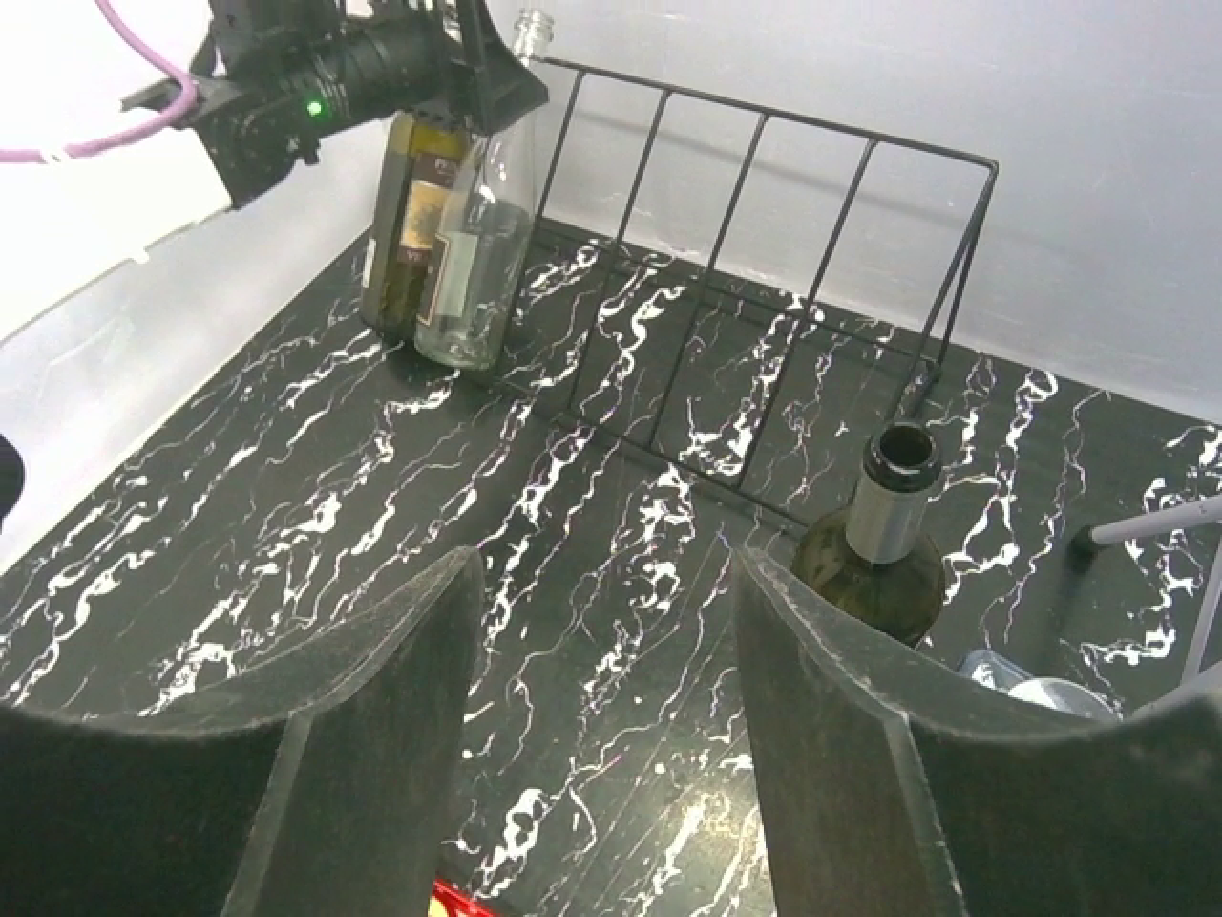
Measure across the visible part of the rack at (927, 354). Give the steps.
Real size: about 30.8 cm
Edges: (691, 475), (774, 110)
Apparent size = sqrt((774 - 691)^2 + (475 - 110)^2) = 374 px
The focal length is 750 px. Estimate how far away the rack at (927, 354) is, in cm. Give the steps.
Depth = focal length * real size / apparent size = 750 * 30.8 / 374 = 61.8 cm
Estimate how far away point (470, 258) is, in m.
0.652
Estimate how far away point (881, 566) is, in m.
0.329
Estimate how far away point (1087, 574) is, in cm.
53.4
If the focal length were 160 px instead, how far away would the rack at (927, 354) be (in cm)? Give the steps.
Depth = focal length * real size / apparent size = 160 * 30.8 / 374 = 13.2 cm
